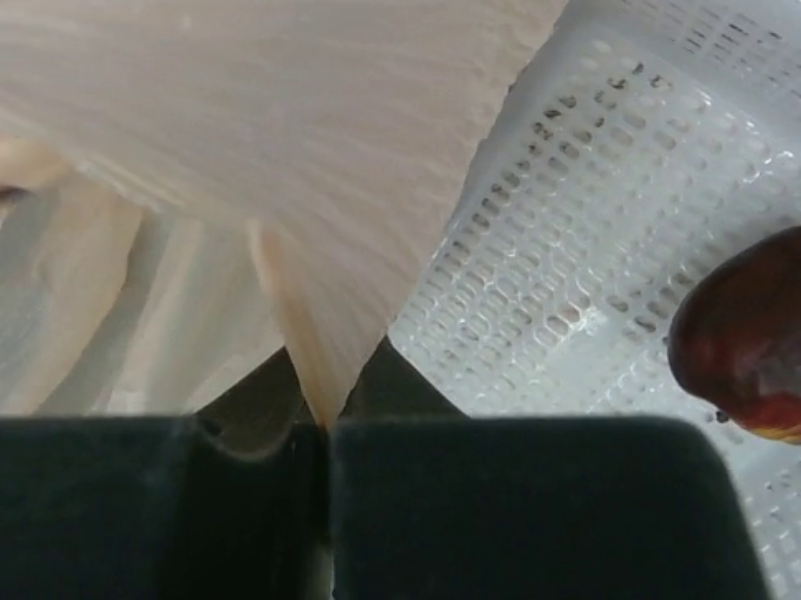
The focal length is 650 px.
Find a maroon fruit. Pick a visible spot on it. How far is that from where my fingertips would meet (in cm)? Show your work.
Where the fingertips would meet: at (346, 307), depth ≈ 14.9 cm
Maroon fruit: at (782, 334), depth ≈ 23.4 cm
Ahead = object depth − fingertip depth = 23.4 − 14.9 = 8.5 cm
Right of the fingertips ≈ 15.5 cm
Down from the fingertips ≈ 2.2 cm
Total distance = √(ahead² + right² + down²) = √(8.5² + 15.5² + 2.2²) = 17.8 cm
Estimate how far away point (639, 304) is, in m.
0.317
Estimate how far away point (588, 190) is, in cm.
31.6
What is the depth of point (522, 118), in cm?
32.2
